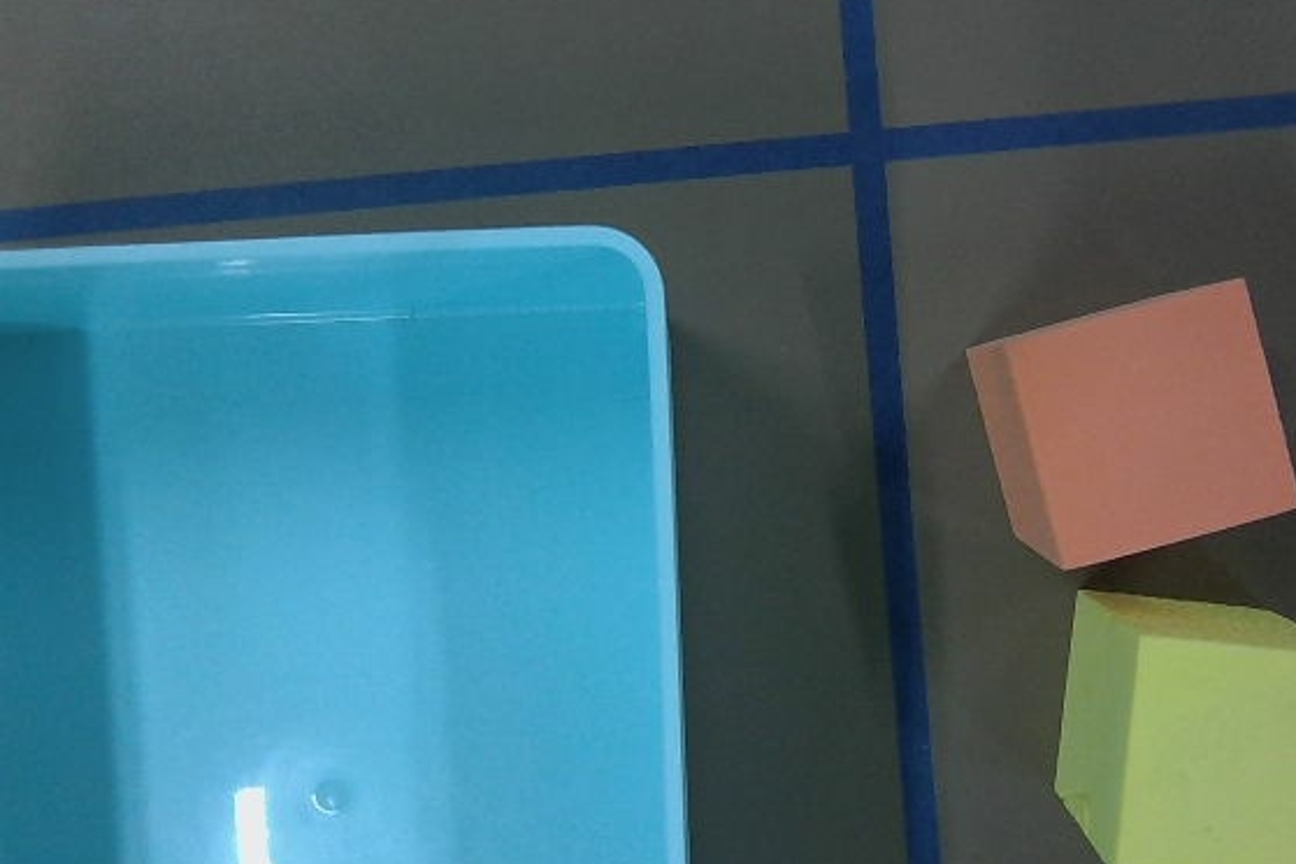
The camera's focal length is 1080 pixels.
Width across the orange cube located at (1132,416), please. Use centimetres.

7 centimetres.

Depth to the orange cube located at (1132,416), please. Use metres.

0.27 metres.

